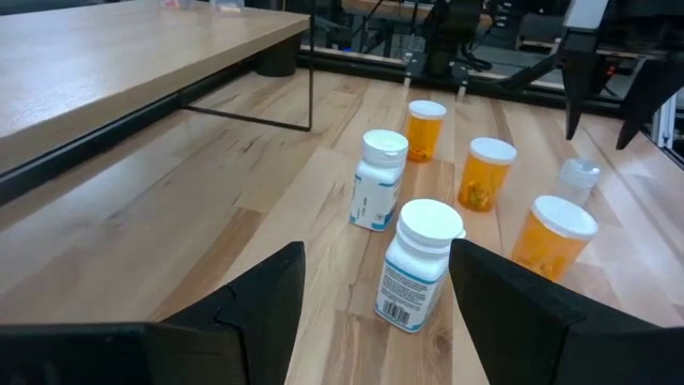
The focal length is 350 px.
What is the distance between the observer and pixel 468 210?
14.47 inches

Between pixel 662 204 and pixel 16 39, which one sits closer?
pixel 16 39

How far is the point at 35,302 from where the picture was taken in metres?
0.237

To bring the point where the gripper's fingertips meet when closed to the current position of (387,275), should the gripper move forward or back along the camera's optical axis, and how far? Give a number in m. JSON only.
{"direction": "forward", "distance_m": 0.117}

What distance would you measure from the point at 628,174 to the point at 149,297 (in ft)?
1.901

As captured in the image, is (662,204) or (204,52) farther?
(662,204)

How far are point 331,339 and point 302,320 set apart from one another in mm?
25

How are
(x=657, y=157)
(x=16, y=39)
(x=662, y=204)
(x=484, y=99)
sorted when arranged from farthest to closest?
(x=484, y=99)
(x=657, y=157)
(x=662, y=204)
(x=16, y=39)

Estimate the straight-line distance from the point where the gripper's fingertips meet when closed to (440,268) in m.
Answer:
0.114

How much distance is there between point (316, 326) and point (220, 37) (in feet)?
0.774

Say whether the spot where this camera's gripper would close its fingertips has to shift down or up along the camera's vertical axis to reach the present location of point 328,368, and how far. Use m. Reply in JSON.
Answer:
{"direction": "down", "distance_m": 0.089}

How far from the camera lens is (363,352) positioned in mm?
227

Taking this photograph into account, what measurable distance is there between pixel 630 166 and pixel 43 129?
2.078ft

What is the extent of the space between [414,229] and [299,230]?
5.59 inches

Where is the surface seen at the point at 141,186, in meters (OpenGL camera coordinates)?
(-0.209, 0.010, -0.353)

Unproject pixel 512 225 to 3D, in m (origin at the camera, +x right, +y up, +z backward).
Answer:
(0.171, -0.030, -0.353)

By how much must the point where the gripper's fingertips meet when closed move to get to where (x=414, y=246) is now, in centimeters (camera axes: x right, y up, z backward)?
(3.1, -1.1, -9.8)

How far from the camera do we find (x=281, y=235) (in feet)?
1.019

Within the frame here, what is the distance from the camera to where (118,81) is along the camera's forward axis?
18.2 centimetres

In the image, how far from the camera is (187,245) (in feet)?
0.956

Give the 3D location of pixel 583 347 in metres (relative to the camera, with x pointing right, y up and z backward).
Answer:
(0.038, -0.024, -0.054)

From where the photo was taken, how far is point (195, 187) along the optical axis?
0.359 meters

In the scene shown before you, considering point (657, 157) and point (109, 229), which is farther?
point (657, 157)

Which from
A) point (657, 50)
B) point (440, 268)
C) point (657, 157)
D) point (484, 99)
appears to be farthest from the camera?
point (484, 99)

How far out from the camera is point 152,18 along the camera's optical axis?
321 mm

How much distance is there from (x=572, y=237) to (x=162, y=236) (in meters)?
0.322

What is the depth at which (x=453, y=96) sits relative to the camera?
67.1 centimetres
